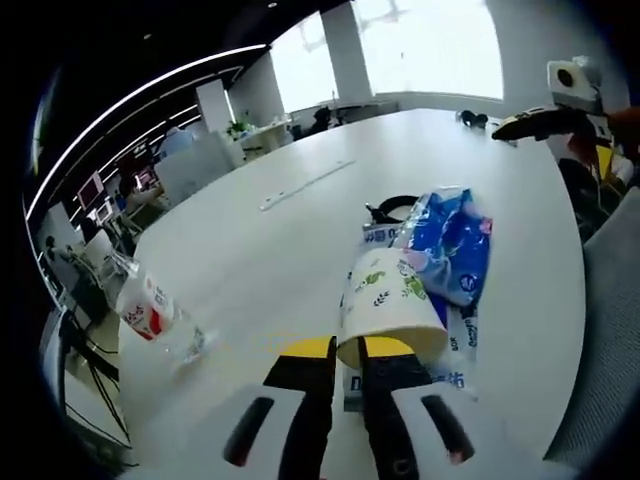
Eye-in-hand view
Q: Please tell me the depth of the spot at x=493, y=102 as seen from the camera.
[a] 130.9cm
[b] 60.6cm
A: [a] 130.9cm
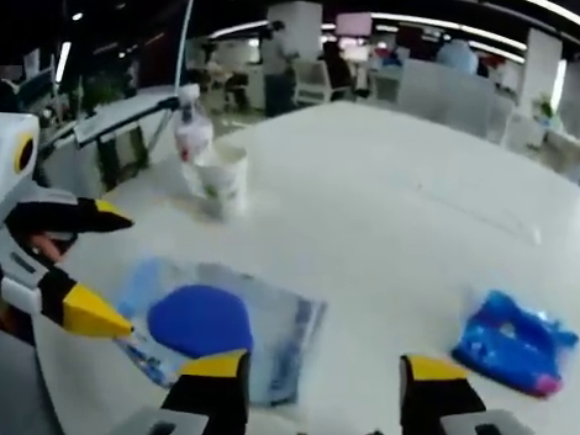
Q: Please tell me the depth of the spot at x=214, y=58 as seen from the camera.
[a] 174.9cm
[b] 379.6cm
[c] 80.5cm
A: [b] 379.6cm
